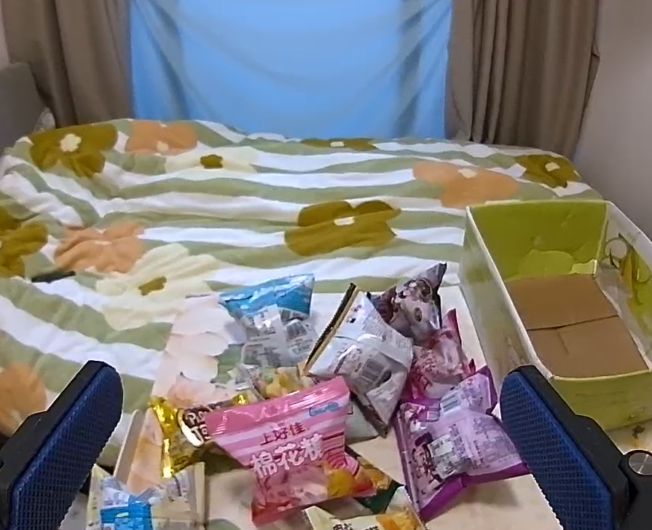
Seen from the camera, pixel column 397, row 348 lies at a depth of 16.7 inches.
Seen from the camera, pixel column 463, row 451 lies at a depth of 13.5 inches.
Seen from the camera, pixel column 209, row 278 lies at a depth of 35.7 inches.
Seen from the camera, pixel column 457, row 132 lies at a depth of 56.7 inches.
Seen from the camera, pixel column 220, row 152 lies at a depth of 49.9 inches.
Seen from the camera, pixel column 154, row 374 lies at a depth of 28.2 inches.
